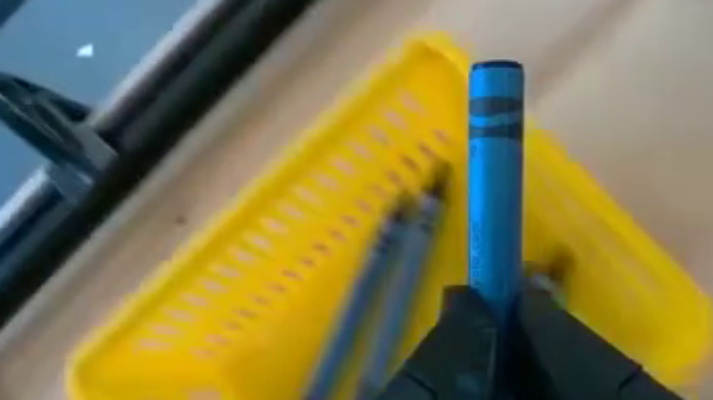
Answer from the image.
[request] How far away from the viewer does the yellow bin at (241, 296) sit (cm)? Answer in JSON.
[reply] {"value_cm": 23}
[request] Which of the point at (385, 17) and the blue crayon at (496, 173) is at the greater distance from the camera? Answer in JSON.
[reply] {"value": "point at (385, 17)"}
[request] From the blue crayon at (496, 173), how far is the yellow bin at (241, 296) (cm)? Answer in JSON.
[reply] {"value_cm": 15}
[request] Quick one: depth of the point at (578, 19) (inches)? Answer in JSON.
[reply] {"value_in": 9}
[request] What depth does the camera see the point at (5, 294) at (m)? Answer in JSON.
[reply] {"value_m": 0.29}
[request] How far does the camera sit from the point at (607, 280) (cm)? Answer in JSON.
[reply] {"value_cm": 18}
